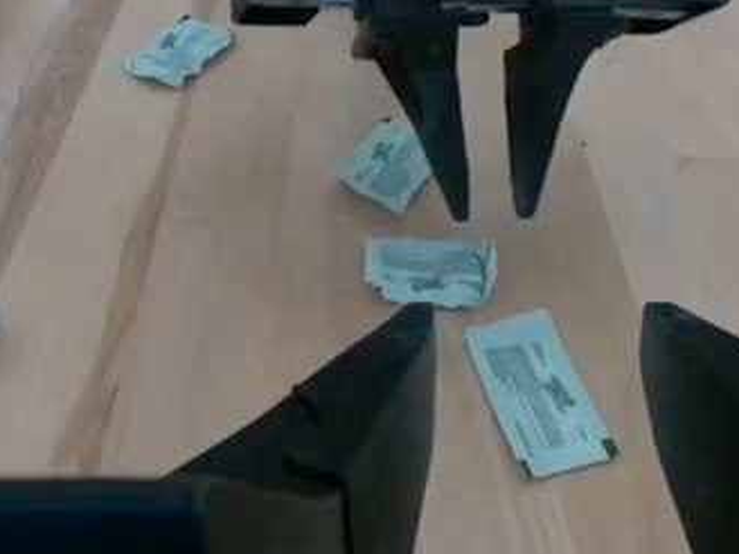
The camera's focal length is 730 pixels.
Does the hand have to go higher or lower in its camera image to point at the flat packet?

down

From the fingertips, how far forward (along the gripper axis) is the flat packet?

119 mm

